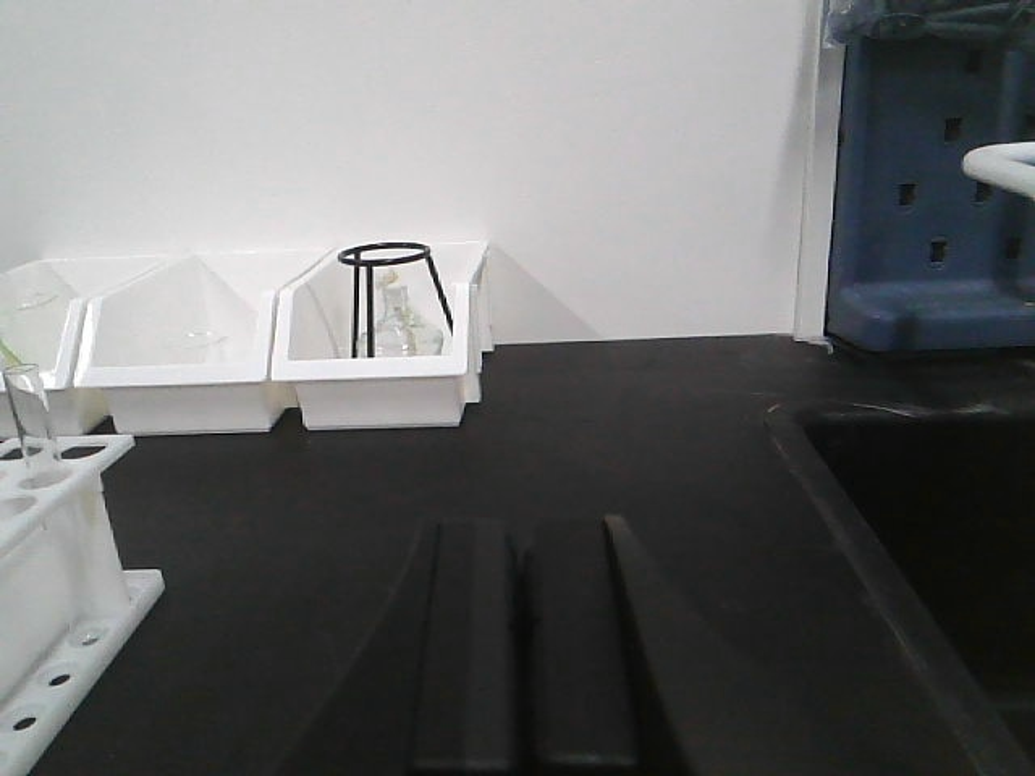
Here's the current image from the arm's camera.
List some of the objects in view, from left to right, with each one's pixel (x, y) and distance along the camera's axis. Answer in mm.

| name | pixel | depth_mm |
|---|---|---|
| white plastic bin | [42, 303] | 797 |
| white plastic bin | [68, 605] | 408 |
| white plastic bin | [185, 348] | 781 |
| white plastic bin | [333, 388] | 644 |
| black metal ring stand | [353, 256] | 713 |
| clear glass bottle | [400, 332] | 713 |
| blue plastic drying rack | [925, 256] | 777 |
| black sink | [933, 511] | 623 |

